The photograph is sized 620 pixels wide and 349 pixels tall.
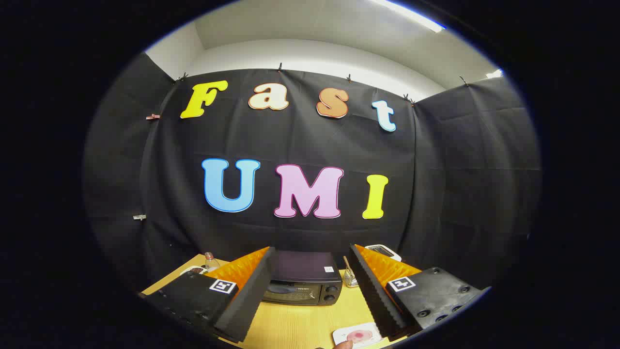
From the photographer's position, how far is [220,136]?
771 mm

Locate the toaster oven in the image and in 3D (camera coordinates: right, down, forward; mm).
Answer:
(302,283), at (-36, 379, 369)

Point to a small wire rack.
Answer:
(350, 278)

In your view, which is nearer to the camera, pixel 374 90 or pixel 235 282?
pixel 235 282

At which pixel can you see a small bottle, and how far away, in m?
(209, 261), 0.367 m

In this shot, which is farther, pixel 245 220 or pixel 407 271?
pixel 245 220

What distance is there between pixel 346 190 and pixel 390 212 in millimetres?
396

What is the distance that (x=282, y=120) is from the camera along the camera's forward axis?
0.858m

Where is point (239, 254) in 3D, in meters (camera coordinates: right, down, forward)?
(-0.453, 0.536, 0.742)

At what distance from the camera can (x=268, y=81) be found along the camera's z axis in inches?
33.87

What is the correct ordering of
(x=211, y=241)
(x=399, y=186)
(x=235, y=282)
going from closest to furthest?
(x=235, y=282) < (x=211, y=241) < (x=399, y=186)

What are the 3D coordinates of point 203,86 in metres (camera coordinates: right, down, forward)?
(-0.848, -0.796, 0.741)

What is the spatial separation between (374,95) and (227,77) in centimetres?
117.0

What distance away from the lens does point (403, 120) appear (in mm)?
1076

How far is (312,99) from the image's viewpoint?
91.2 cm

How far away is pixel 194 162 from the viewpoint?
72.5cm

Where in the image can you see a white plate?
(356, 335)

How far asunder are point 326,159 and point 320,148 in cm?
8.3

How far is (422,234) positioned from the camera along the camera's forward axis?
905 millimetres

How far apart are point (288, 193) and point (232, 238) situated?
462 millimetres

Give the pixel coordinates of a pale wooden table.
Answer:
(295,325)

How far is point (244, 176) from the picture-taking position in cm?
78.8
